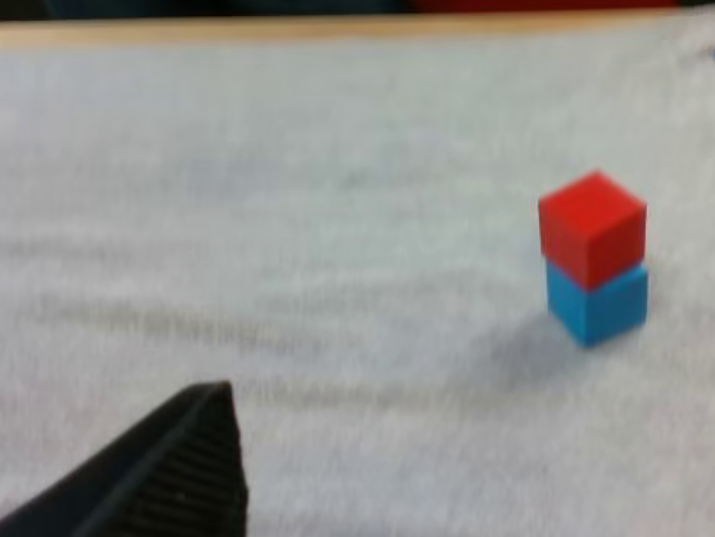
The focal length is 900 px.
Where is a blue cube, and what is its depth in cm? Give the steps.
Position in the image: (599, 305)
Edges: (549, 304), (646, 307)
Size in pixels = sqrt((646 - 549)**2 + (307 - 304)**2) = 97 px
Actual size ~ 5.2 cm
Distance = focal length * actual size / size in pixels = 900 * 5.2 / 97 = 48.2 cm
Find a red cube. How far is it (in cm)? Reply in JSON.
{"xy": [590, 227], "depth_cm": 43.4}
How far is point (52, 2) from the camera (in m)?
0.867
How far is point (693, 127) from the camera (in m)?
0.621
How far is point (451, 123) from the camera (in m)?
0.642
